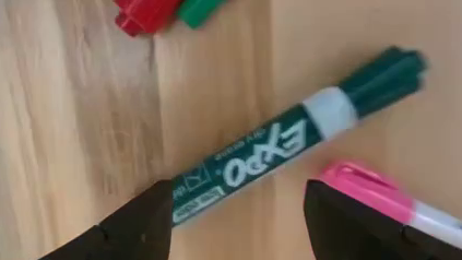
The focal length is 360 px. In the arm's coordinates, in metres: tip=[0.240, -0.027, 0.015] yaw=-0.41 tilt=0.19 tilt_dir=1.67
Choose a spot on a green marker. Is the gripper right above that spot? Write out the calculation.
Green marker: at (295, 150)
Going straight down, the gripper lands at: (241, 183)
Offset right in the picture ≈ 0.019 m
Offset up in the picture ≈ 0.012 m
Picture right, in the arm's axes = (cos(yaw), sin(yaw)) = (cos(-0.41), sin(-0.41)) = (0.917, -0.399)
Picture up, in the arm's axes = (-sin(yaw), cos(yaw)) = (0.399, 0.917)
Move = offset right · picture right + offset up · picture up = 0.019 · (0.917, -0.399) + 0.012 · (0.399, 0.917) = (0.022, 0.003) m
New position = tip + move = (0.240, -0.027) + (0.022, 0.003) = (0.262, -0.024) m
Distance to move = √(0.022² + 0.003²) = 0.022 m
Lined up (within 0.02 m)? 0.022 ≥ 0.02, so no
